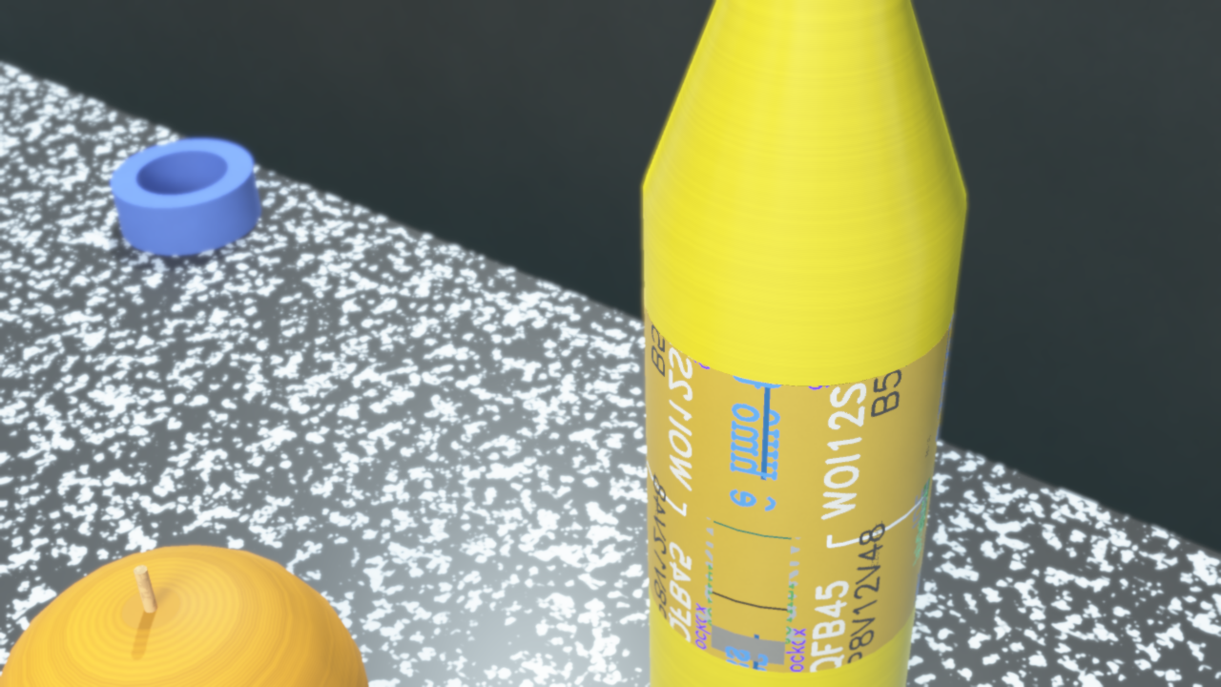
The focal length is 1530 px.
- When you look at this photo, can you tell me which of the two, pixel (636, 144) or pixel (529, 435), is positioned farther away from the camera that took it?
- pixel (636, 144)
- Pixel (750, 608) — depth?
- 31.0 cm
- In the actual world, pixel (750, 608) is how far from pixel (709, 145)?
- 10.0 cm
- Which is farther from the spot the photo was taken from, pixel (709, 145) or pixel (646, 617)?
- pixel (646, 617)
- How far off is pixel (347, 608) from whoever took this picture?
- 39.3 cm
- What distance separates pixel (523, 586) from the camera?
- 39.7 cm
- How much is the distance from pixel (529, 435) to pixel (523, 586)?
- 6.2 cm
- Between pixel (636, 144) and pixel (646, 617), how far is it?
- 53.0 cm
